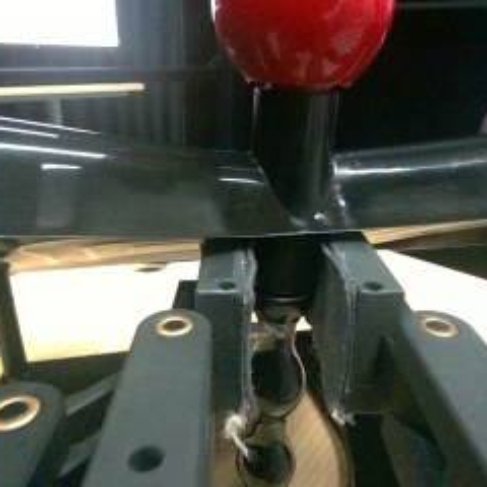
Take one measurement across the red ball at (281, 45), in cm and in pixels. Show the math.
True span ≈ 3.0 cm
Endpoints: (224, 45), (380, 45)
Span in the image = 380 - 224 = 156 px
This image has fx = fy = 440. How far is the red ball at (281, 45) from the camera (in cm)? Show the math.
Depth = focal length · true span / span in the image = 440 · 3.0 / 156 = 8.5 cm
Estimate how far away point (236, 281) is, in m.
0.08
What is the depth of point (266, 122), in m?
0.09
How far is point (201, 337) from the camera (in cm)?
6.8
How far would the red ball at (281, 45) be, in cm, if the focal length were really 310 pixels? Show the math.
Depth = focal length · true span / span in the image = 310 · 3.0 / 156 = 6.0 cm
